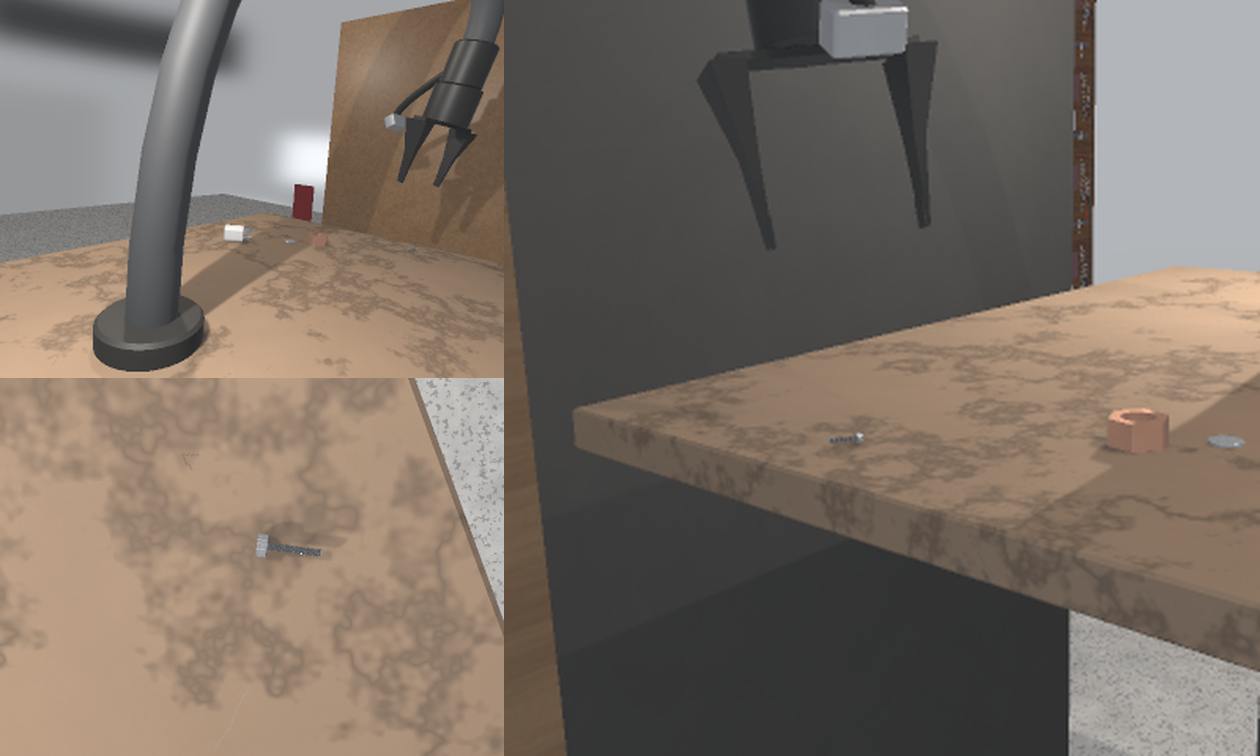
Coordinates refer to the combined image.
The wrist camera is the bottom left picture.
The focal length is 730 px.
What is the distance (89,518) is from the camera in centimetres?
23.6

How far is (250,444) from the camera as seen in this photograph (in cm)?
22.3

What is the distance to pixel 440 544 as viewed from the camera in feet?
0.75

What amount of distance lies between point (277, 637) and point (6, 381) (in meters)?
0.12

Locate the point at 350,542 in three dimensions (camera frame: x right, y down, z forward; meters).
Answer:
(0.031, -0.008, 0.231)

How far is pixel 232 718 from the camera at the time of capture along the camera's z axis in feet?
0.84

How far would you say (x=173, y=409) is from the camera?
0.22 meters

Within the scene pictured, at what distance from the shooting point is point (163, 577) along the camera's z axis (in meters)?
0.24

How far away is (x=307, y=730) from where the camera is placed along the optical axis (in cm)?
25.4

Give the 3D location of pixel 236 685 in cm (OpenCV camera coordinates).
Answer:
(-0.5, 4.1, 25.1)

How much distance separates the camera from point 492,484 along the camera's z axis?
1.06 metres

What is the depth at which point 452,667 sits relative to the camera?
24.2 centimetres

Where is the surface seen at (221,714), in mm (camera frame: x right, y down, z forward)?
(-11, 52, 255)
